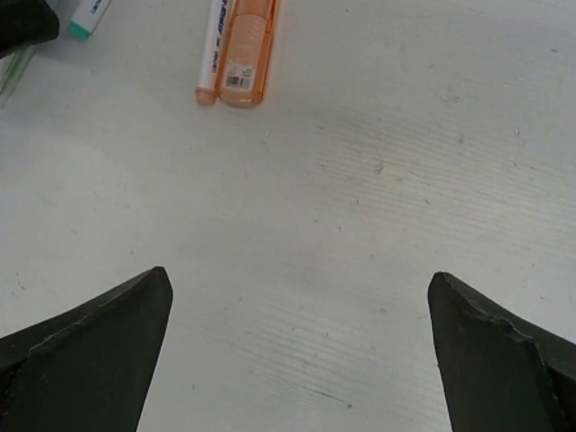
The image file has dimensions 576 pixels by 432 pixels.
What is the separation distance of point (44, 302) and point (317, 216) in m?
0.174

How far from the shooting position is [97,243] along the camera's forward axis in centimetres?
31.0

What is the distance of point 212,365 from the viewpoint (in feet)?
0.963

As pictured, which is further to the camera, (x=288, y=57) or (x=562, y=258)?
(x=288, y=57)

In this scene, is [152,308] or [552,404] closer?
[552,404]

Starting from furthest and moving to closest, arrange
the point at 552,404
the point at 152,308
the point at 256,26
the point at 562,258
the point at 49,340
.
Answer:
the point at 256,26 → the point at 562,258 → the point at 152,308 → the point at 49,340 → the point at 552,404

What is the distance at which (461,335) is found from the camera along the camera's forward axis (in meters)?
0.117

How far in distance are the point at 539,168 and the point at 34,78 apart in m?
0.302

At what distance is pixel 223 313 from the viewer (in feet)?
0.963

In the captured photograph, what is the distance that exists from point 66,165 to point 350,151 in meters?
0.172

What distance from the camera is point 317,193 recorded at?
287 millimetres

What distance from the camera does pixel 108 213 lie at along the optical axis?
30.9 centimetres

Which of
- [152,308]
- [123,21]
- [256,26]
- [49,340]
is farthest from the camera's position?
[123,21]

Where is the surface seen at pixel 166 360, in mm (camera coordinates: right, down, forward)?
(-70, 84, 299)

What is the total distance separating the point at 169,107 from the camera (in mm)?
305

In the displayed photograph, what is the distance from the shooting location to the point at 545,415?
0.073 metres

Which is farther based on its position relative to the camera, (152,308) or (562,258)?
(562,258)

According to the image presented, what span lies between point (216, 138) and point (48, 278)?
0.133 meters

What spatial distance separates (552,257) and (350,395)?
0.132m

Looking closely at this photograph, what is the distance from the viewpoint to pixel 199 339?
0.296 m

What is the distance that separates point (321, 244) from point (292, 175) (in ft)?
0.138

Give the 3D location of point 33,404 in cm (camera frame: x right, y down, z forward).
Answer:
(-4.0, 3.0, 8.2)

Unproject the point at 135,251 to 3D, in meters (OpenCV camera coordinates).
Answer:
(-0.090, 0.021, 0.305)
